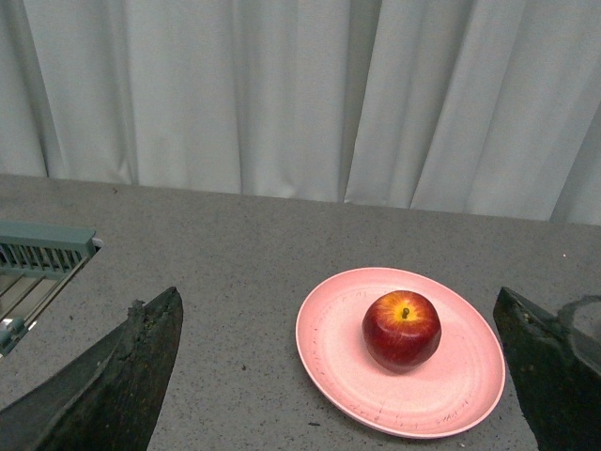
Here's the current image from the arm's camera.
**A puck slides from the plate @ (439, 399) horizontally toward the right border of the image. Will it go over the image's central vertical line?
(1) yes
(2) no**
2

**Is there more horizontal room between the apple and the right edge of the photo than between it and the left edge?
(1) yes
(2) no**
2

